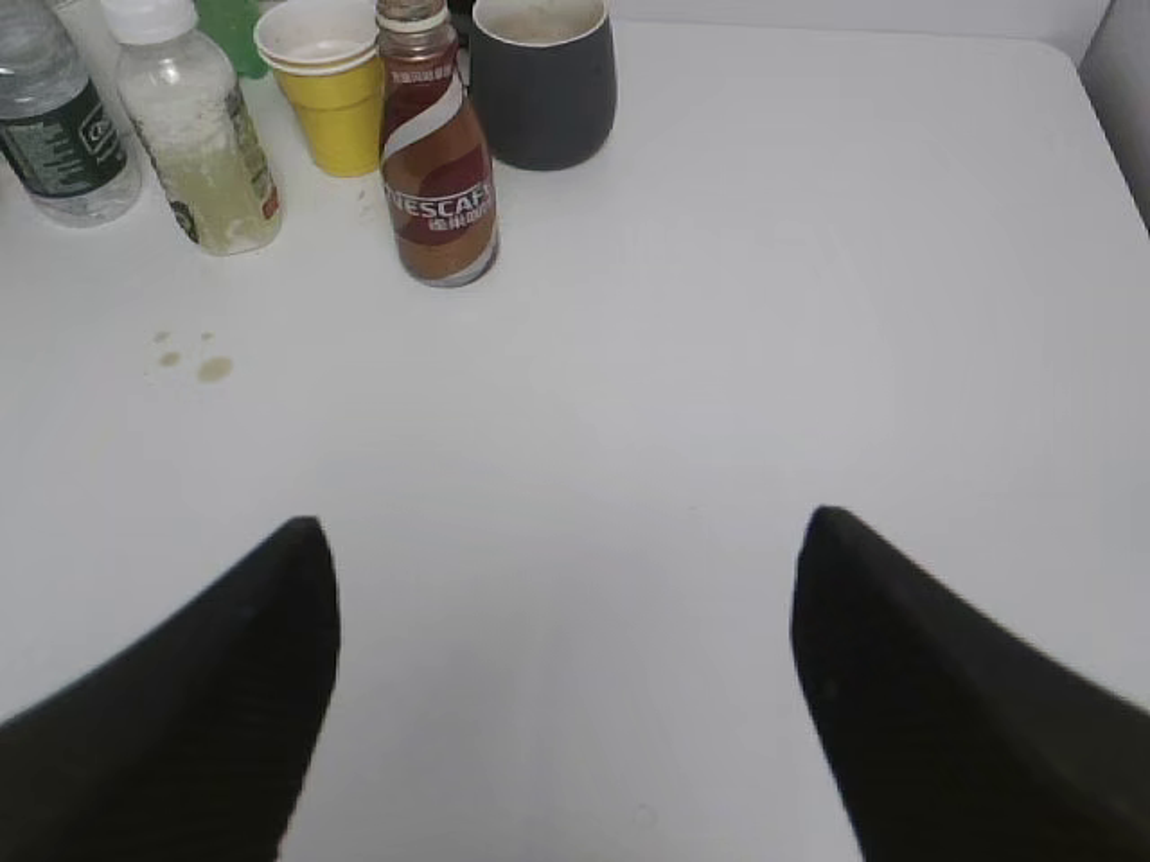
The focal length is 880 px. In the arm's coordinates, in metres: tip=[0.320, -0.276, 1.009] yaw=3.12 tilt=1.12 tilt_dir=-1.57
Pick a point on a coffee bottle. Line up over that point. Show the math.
Coffee bottle: pixel (435, 171)
Spot straight below the gripper: below the image
Gap right in the image ≈ -0.062 m
Gap up in the image ≈ 0.293 m
Image right, in the arm's axes = (cos(yaw), sin(yaw)) = (cos(3.12), sin(3.12)) = (-1.000, 0.022)
Image up, in the arm's axes = (-sin(yaw), cos(yaw)) = (-0.022, -1.000)
Move = gap right · image right + gap up · image up = -0.062 · (-1.000, 0.022) + 0.293 · (-0.022, -1.000) = (0.056, -0.294) m
Goal = tip + move = (0.320, -0.276) + (0.056, -0.294) = (0.376, -0.570) m
Length of the move = √(0.056² + (-0.294)²) = 0.299 m
Lined up already (within 0.02 m)? 0.299 ≥ 0.02, so no
